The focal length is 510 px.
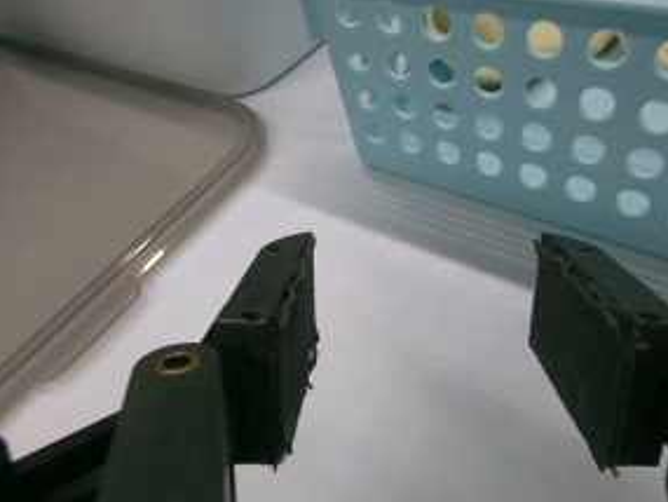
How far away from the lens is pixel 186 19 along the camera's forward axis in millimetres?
229

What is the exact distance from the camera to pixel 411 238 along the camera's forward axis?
7.03 inches

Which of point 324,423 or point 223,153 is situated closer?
point 324,423

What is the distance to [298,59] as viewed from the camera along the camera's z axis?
271mm

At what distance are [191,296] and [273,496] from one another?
7.6cm

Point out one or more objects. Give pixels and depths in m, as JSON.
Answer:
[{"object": "blue basket", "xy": [636, 123], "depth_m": 0.120}]

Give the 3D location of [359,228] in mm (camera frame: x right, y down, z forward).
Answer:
(10, -8, 187)

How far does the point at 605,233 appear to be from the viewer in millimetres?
154

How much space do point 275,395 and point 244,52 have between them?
0.208 metres

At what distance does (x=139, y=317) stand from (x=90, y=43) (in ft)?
0.640

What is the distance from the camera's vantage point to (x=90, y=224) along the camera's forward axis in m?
0.220

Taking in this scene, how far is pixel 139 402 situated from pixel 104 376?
11.9 centimetres

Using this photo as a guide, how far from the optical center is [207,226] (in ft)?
0.672

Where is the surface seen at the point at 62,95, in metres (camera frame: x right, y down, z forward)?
(-0.153, -0.088, 0.300)

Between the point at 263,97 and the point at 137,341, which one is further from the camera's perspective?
the point at 263,97

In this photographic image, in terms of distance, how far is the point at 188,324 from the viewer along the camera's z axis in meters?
0.175

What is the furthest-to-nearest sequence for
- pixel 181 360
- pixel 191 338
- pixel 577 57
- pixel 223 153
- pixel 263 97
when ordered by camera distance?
pixel 263 97 > pixel 223 153 > pixel 191 338 > pixel 577 57 > pixel 181 360

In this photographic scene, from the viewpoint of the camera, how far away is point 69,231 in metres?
0.219
